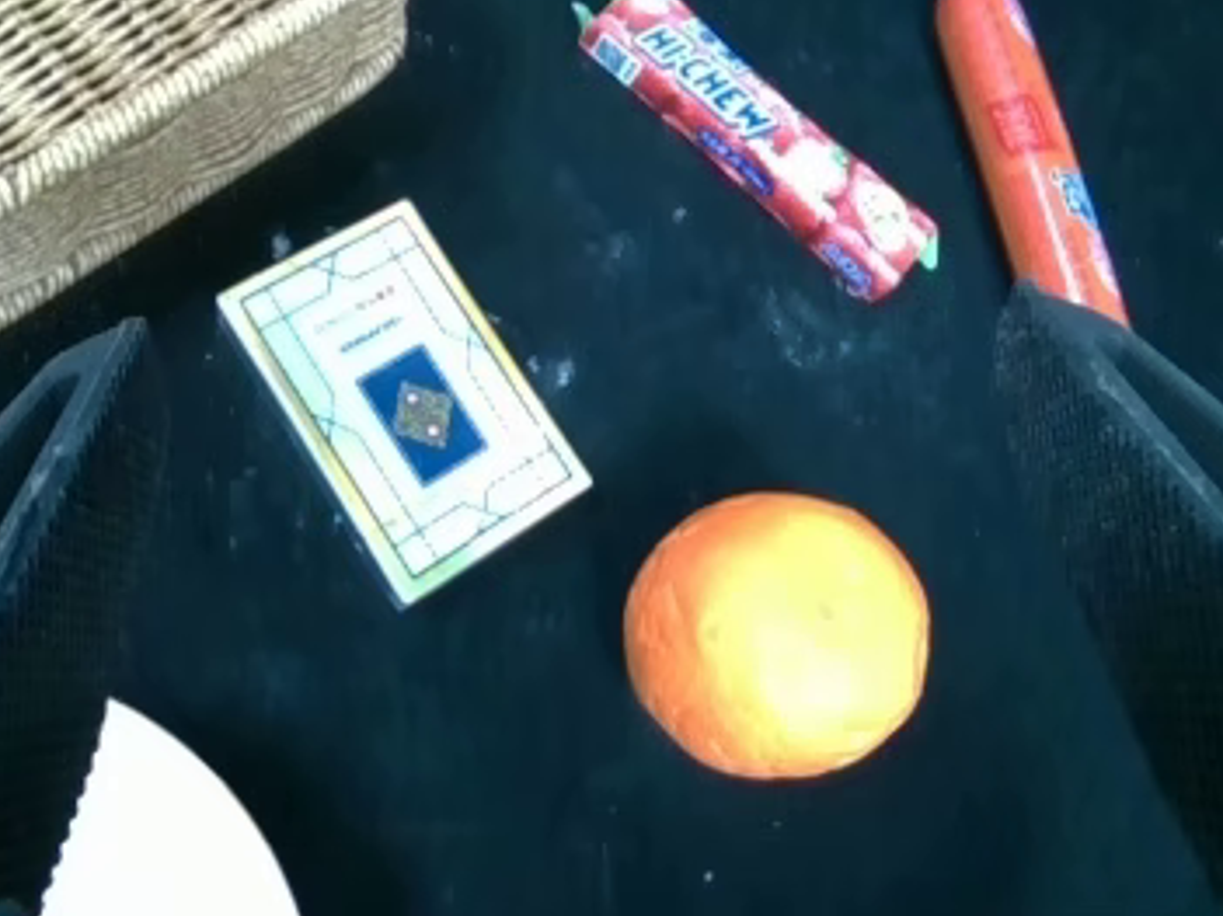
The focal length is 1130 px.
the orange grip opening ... 7.1 cm.
